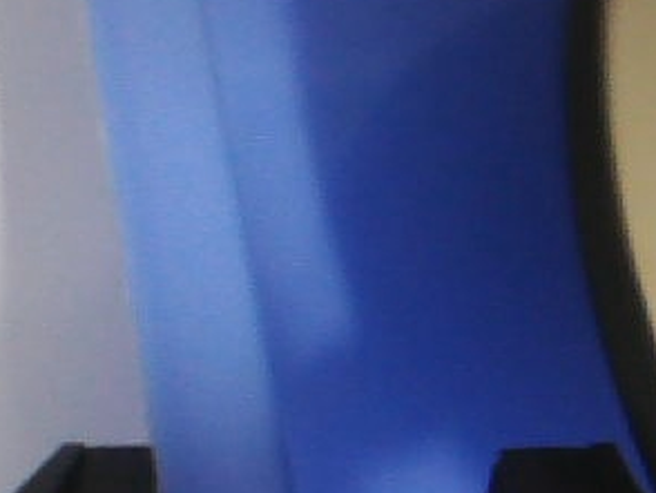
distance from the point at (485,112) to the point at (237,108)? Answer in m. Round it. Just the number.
0.05
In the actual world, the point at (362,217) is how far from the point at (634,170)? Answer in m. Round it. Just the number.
0.06
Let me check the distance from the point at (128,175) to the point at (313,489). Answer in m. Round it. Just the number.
0.06
